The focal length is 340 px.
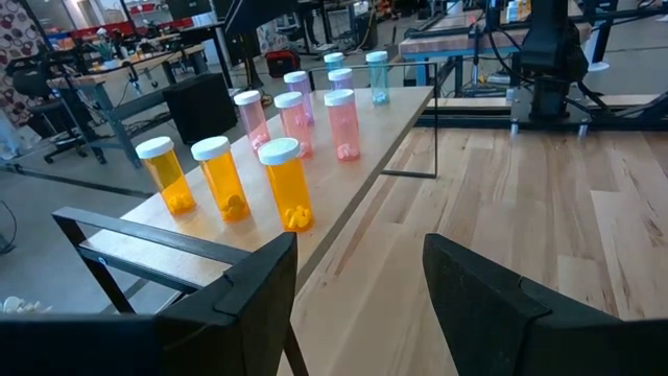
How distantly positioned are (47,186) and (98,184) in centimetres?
65.0

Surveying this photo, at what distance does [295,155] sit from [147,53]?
392.3 centimetres

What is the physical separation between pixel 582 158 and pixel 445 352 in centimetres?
41.7

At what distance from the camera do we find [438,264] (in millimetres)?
94

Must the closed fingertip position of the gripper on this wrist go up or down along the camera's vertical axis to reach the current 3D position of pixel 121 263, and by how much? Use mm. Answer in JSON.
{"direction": "down", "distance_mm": 35}

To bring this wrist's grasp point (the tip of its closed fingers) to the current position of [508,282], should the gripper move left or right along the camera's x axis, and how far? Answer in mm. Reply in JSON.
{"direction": "right", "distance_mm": 27}

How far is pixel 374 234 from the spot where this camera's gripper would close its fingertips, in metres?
0.35

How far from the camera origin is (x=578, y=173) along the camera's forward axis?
1.618 ft

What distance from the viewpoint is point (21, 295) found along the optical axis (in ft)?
5.84

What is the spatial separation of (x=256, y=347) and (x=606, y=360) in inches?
2.18

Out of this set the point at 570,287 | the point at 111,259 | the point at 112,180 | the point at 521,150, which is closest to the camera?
the point at 111,259

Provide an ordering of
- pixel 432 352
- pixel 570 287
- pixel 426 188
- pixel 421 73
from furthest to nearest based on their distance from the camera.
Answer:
pixel 421 73
pixel 426 188
pixel 570 287
pixel 432 352

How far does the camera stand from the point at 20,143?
11.056 ft

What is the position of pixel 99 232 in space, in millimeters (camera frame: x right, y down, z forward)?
(-191, 34, 271)

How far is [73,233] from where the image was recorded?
0.27 metres

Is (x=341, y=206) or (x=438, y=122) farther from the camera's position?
(x=438, y=122)

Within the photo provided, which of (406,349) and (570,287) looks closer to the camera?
(406,349)

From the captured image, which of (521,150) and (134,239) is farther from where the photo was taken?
(521,150)

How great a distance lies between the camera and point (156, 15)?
3573 millimetres

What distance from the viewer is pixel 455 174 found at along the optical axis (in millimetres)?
550

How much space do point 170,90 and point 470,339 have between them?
3233mm

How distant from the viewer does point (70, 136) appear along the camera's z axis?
11.270ft

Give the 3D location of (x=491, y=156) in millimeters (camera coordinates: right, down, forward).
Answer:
(267, -60, 579)

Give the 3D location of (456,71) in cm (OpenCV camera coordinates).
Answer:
(92.0, -91.0, 256.7)

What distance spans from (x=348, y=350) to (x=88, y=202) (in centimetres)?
295.7

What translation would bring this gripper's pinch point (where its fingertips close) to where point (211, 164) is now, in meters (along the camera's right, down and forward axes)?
(-0.097, -0.038, 0.127)

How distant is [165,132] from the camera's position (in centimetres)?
337.5
